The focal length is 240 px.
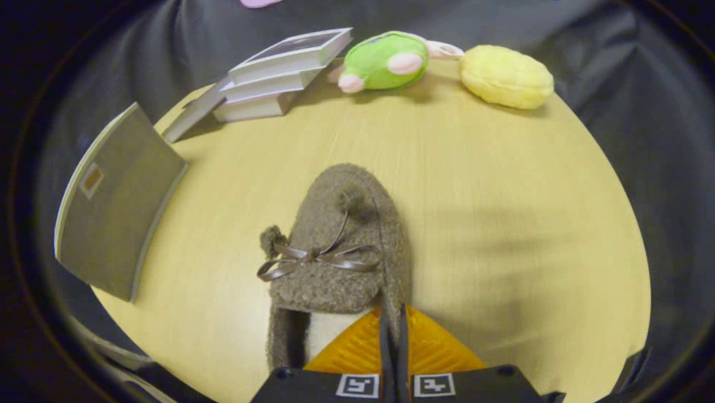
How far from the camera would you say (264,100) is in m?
0.339

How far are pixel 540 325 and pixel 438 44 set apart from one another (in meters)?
0.462

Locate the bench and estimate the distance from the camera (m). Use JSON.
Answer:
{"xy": [508, 187], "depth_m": 0.229}

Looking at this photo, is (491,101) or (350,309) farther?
(491,101)

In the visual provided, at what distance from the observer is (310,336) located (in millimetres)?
157

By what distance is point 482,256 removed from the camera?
19.0 centimetres

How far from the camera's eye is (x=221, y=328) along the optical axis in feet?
0.615

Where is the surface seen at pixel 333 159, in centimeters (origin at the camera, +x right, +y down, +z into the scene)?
(-3.1, -6.0, 29.3)

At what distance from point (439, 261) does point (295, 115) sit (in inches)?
12.83

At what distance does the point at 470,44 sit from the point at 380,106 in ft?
1.496

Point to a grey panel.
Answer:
(116, 202)

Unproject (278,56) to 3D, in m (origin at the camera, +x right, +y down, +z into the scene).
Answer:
(-0.132, -0.255, 0.288)

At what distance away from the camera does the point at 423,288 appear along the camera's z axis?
18.3cm

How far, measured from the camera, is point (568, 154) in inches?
9.38

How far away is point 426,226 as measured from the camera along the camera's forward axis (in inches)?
8.60

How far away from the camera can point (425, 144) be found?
0.929ft

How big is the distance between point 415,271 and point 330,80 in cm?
40.9

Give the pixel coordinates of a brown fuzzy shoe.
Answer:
(340,239)

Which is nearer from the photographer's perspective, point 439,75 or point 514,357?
point 514,357

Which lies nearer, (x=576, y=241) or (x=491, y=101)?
(x=576, y=241)
